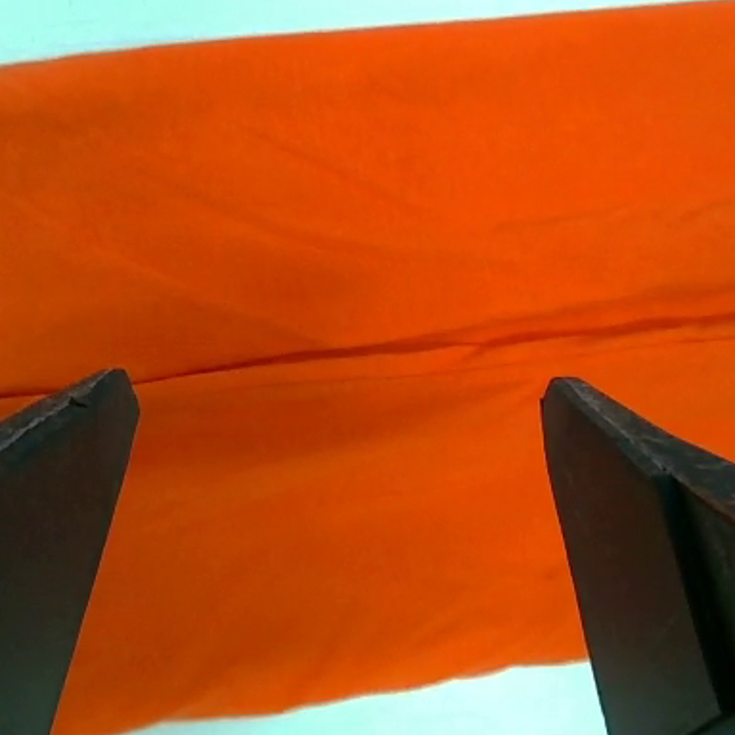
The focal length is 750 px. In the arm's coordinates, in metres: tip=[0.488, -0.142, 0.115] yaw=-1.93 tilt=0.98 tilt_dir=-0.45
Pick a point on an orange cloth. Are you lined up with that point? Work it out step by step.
Orange cloth: pixel (339, 244)
Going straight down, the gripper lands at: (311, 386)
Gap right in the picture ~ 0.009 m
Gap up in the picture ~ 0.045 m
Picture right, in the arm's axes = (cos(yaw), sin(yaw)) = (cos(-1.93), sin(-1.93)) = (-0.352, -0.936)
Picture up, in the arm's axes = (-sin(yaw), cos(yaw)) = (0.936, -0.352)
Move = gap right * picture right + gap up * picture up = 0.009 * (-0.352, -0.936) + 0.045 * (0.936, -0.352) = (0.039, -0.024) m
New position = tip + move = (0.488, -0.142) + (0.039, -0.024) = (0.527, -0.166) m
Distance to move = sqrt(0.039**2 + (-0.024)**2) = 0.046 m
Lined up (within 0.02 m)? 0.046 >= 0.02, so no
